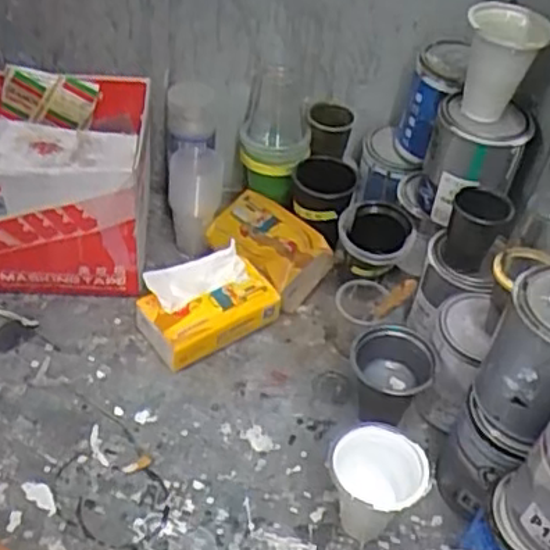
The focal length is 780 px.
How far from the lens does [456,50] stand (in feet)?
3.347

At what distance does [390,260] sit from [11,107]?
0.557 metres

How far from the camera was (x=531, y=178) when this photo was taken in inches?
35.62

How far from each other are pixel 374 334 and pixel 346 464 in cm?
17.5

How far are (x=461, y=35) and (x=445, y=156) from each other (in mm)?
155

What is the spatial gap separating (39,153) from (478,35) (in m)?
0.521

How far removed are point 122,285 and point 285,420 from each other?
0.914 ft

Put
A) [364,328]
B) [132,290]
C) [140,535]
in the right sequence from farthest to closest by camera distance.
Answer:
[132,290] → [364,328] → [140,535]

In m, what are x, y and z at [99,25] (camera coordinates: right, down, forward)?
(-0.233, -0.331, 1.022)

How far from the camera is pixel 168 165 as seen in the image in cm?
108.4

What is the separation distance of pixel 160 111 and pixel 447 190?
1.359 feet

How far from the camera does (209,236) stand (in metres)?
1.064

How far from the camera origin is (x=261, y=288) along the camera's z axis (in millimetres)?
989

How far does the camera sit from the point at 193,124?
1070mm

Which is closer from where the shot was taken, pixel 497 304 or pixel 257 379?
pixel 497 304

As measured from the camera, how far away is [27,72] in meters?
1.052

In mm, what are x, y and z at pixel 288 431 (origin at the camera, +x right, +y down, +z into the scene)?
(15, 182, 906)

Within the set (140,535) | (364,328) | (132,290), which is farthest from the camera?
(132,290)

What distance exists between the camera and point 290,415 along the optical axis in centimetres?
91.6

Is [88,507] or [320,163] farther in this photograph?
[320,163]

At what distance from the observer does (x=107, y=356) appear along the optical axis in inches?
38.04

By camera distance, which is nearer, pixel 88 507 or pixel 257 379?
pixel 88 507

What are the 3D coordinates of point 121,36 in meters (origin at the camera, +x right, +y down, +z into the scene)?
(-0.207, -0.322, 1.041)
